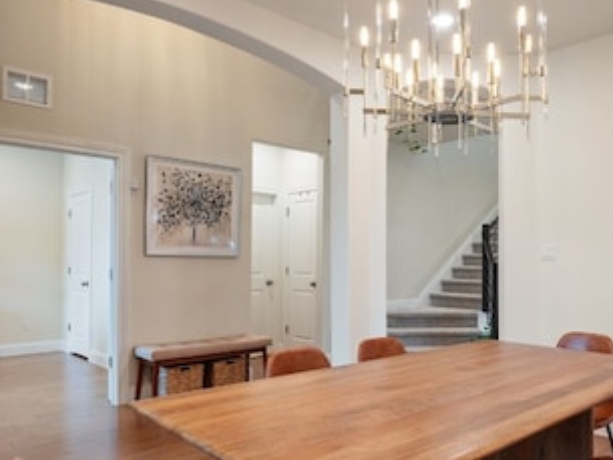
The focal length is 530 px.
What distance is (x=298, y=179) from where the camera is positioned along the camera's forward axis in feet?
23.7

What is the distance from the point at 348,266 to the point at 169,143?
2258mm

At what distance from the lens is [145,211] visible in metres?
5.09

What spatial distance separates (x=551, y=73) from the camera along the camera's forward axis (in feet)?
12.6

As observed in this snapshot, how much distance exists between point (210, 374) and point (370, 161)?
2.35 meters

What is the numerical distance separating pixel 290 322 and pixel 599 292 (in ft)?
14.6

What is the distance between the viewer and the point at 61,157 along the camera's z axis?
8137 mm

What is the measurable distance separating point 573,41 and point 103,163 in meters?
5.18

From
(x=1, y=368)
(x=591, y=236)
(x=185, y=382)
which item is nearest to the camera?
(x=591, y=236)

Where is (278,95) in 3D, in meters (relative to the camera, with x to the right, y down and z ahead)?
(-0.23, -1.41, 6.04)

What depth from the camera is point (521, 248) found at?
3.91 metres

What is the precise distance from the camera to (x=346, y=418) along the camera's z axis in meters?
1.51

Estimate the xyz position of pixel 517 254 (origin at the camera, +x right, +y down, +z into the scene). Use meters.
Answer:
(1.66, 0.19, 3.93)

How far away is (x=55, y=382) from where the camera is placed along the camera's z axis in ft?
19.4

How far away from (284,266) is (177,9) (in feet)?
14.4

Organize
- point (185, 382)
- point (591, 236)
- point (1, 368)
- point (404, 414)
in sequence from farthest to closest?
point (1, 368)
point (185, 382)
point (591, 236)
point (404, 414)

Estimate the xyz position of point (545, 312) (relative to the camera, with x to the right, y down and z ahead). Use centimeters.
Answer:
(181, 62, 373)

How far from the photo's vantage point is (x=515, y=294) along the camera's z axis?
392 cm

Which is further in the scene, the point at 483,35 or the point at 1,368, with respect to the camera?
the point at 1,368

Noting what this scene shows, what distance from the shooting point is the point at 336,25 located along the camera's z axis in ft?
12.5

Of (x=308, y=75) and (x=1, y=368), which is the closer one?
(x=308, y=75)

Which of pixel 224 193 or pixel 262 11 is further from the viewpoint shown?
pixel 224 193

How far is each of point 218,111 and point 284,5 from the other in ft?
7.10
